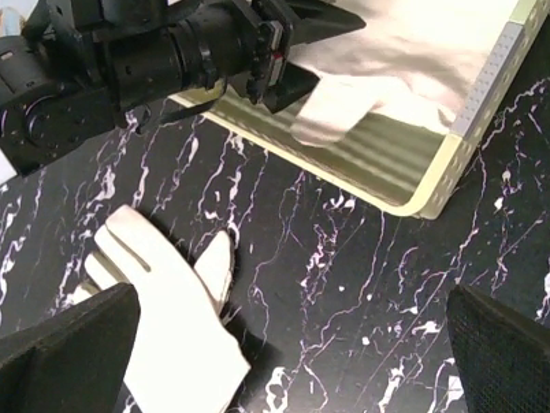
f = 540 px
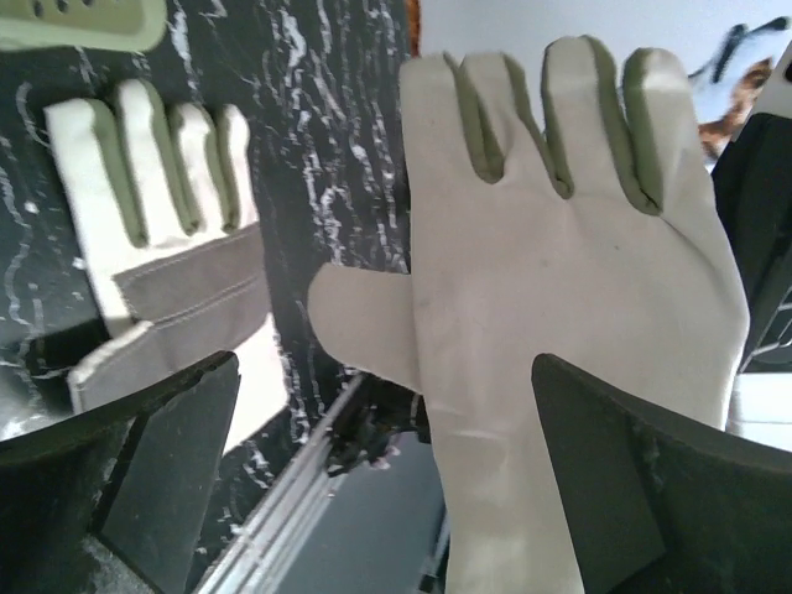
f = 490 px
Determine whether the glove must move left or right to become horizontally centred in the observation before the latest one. Right
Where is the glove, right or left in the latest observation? Right
